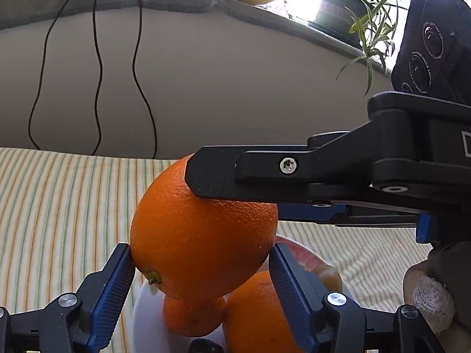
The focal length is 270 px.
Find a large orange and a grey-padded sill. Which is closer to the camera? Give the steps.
Large orange: pixel (196, 246), depth: about 9.5 cm
Grey-padded sill: pixel (14, 4), depth: about 25.4 cm
Comparison: 9.5 < 25.4
Answer: large orange
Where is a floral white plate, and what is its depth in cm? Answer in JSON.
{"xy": [156, 342], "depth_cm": 13.7}
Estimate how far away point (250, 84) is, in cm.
43.4
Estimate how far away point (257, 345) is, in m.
0.127
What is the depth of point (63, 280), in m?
0.173
